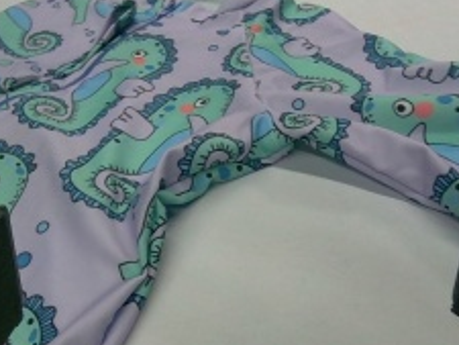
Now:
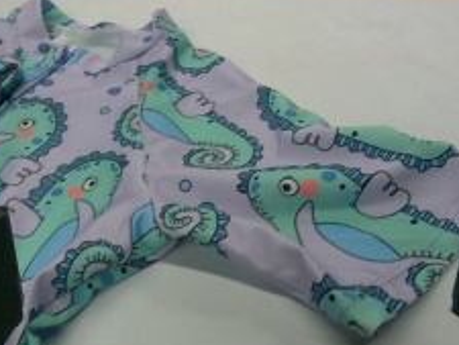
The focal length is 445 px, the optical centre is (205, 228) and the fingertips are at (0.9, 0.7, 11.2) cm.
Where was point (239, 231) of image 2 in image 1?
[360, 133]
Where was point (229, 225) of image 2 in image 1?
[349, 128]
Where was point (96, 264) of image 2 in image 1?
[220, 152]
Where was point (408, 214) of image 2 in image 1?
out of view
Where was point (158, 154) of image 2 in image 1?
[268, 80]
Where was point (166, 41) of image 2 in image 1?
out of view
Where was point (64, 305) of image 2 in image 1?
[184, 188]
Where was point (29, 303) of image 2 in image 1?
[159, 174]
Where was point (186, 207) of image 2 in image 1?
[305, 114]
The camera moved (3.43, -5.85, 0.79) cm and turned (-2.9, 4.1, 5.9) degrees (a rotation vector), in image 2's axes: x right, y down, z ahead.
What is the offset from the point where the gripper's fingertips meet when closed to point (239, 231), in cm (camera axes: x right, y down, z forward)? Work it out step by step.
In image 1: (360, 133)
Lens distortion: small
With the camera's turn undone = (360, 133) rotated by (2.9, -4.1, -5.9) degrees = (315, 98)
Parallax in y = 98 - 231 = -133 px
Pixels from centre = 98 - 228 = -130 px
Depth = (focal length * move down - pixels from centre * move ahead) / parallax = (445 * (-5.85) - (-130) * 0.79) / (-133) = (-2603.25 - (-102.7)) / (-133) = -2500.55 / (-133) = 18.8 cm
Right of the camera = (x - centre x) * depth / focal length = (239 - 205) * 18.8 / 445 = 1.4 cm
Down from the camera = (y - centre y) * depth / focal length = (231 - 228) * 18.8 / 445 = 0.1 cm
Offset = (right, down, depth) - fingertips = (1.4, 0.1, 18.8) - (0.9, 0.7, 11.2) = (0.5, -0.6, 7.6) cm
Between the fingers? no
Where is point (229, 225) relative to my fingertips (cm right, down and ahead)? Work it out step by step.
In image 1: (349, 128)
Lens distortion: small
With the camera's turn undone = (349, 128) rotated by (2.9, -4.1, -5.9) degrees = (304, 94)
Parallax in y = 94 - 225 = -131 px
Pixels from centre = 94 - 228 = -134 px
Depth = (focal length * move down - pixels from centre * move ahead) / parallax = (445 * (-5.85) - (-134) * 0.79) / (-131) = (-2603.25 - (-105.86)) / (-131) = -2497.39 / (-131) = 19.1 cm
Right of the camera = (x - centre x) * depth / focal length = (229 - 205) * 19.1 / 445 = 1.0 cm
Down from the camera = (y - centre y) * depth / focal length = (225 - 228) * 19.1 / 445 = -0.1 cm
Offset = (right, down, depth) - fingertips = (1.0, -0.1, 19.1) - (0.9, 0.7, 11.2) = (0.1, -0.8, 7.9) cm
Between the fingers? no
